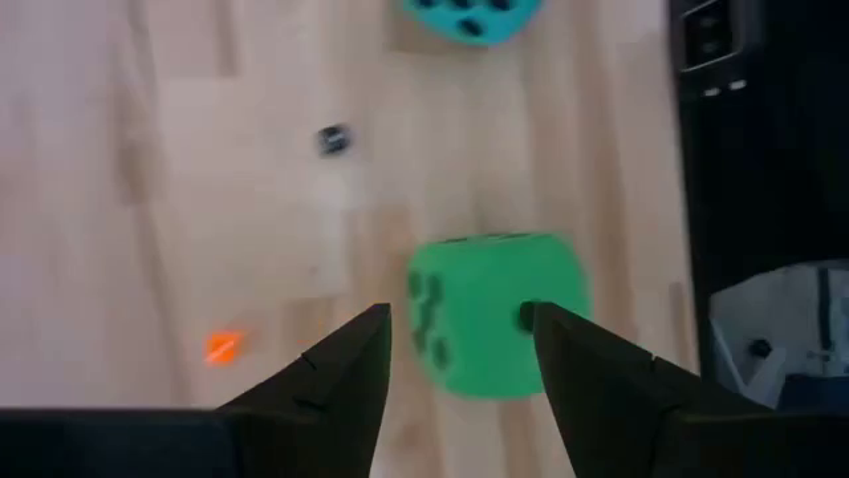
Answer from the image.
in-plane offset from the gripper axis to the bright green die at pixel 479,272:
right 1.3 centimeters, then down 2.6 centimeters
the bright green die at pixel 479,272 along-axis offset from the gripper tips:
8.8 centimeters
